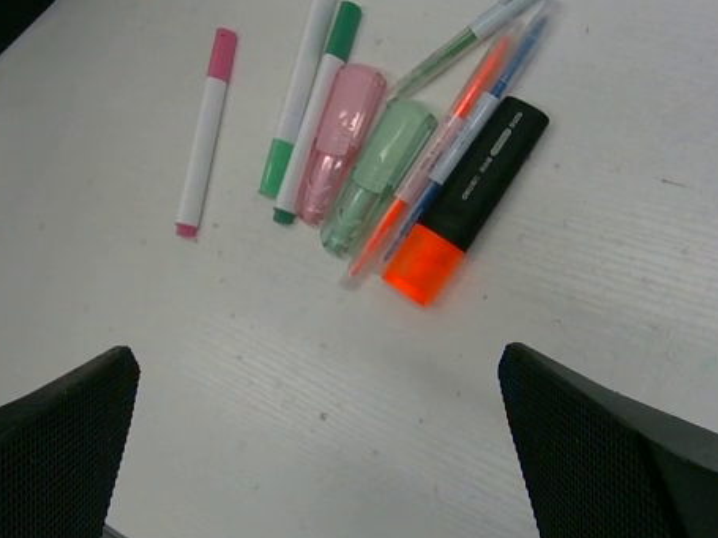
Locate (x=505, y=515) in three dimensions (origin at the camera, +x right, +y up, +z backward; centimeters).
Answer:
(6.5, -11.0, -28.0)

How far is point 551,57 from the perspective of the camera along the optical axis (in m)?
0.297

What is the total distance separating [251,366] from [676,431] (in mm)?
261

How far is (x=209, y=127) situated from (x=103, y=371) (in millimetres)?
249

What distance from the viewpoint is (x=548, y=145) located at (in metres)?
0.293

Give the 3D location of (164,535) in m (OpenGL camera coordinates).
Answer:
(-0.108, -0.148, -0.337)

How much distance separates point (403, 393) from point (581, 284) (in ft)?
0.316

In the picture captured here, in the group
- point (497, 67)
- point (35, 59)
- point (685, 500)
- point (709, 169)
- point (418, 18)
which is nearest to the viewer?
point (685, 500)

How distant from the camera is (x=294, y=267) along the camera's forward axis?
1.079ft

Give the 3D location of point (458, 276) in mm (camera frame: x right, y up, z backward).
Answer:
(47, -4, -299)

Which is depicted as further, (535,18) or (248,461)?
(248,461)

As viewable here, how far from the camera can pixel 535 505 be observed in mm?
127

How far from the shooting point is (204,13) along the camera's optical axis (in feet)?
1.207

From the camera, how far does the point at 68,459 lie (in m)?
0.106

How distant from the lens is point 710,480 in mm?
71

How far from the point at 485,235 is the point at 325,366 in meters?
0.102

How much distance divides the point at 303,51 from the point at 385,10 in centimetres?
4.8

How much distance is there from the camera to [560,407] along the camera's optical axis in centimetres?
11.4

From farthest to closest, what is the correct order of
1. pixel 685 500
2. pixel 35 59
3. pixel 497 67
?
pixel 35 59 → pixel 497 67 → pixel 685 500

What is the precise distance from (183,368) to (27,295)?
0.132 m

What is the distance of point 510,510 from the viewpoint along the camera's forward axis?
0.279m

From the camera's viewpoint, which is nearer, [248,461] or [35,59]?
[248,461]
